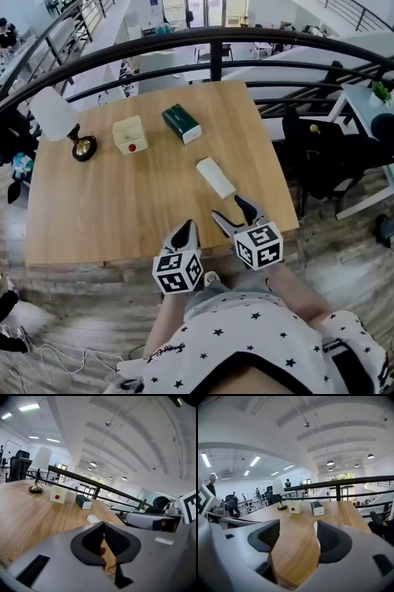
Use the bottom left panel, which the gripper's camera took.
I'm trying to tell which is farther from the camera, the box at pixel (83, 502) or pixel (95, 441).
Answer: pixel (95, 441)
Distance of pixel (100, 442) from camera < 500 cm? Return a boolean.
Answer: true
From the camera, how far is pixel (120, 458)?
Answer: 396 cm
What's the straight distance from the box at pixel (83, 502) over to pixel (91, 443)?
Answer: 460 cm
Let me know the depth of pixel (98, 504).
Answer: 74 cm
